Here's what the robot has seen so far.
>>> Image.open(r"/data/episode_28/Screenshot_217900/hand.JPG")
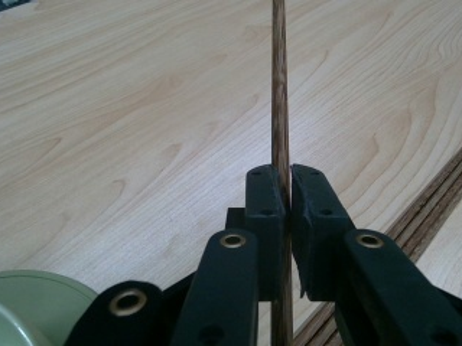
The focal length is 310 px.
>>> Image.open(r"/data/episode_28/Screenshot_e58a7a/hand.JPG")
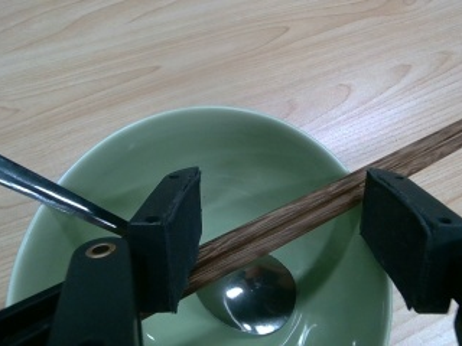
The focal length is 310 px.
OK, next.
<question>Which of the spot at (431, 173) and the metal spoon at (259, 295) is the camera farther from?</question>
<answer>spot at (431, 173)</answer>
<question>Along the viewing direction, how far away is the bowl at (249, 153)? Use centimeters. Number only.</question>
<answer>13.5</answer>
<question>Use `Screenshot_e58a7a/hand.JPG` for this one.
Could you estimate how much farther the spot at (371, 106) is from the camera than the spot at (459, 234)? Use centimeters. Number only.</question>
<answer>14.0</answer>
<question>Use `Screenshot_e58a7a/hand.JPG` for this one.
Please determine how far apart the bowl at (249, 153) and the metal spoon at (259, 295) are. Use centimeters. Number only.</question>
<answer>6.1</answer>
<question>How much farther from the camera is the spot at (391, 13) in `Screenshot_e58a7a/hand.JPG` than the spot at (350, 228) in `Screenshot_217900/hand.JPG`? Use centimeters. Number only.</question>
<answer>15.6</answer>
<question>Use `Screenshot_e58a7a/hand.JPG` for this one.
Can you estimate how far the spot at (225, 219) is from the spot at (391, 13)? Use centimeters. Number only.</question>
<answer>20.7</answer>
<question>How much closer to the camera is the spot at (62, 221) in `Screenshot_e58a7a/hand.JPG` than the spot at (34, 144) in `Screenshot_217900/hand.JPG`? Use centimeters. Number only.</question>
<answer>13.2</answer>
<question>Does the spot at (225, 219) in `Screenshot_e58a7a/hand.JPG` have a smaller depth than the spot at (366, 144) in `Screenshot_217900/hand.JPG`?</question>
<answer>yes</answer>
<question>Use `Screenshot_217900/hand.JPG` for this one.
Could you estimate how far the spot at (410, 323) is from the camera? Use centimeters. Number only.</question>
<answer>4.8</answer>
